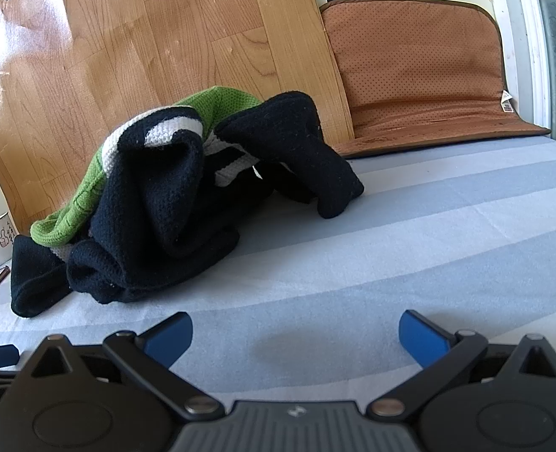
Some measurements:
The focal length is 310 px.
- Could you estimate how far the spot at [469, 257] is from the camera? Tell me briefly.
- Roughly 18.4 centimetres.
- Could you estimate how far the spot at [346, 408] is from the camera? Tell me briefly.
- Roughly 5.4 centimetres.
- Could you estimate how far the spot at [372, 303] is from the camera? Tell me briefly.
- Roughly 17.5 centimetres.
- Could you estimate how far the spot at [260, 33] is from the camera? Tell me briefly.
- Roughly 37.7 centimetres.
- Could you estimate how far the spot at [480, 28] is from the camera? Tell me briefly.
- Roughly 38.1 centimetres.
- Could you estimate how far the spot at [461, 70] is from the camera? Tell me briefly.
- Roughly 41.6 centimetres.
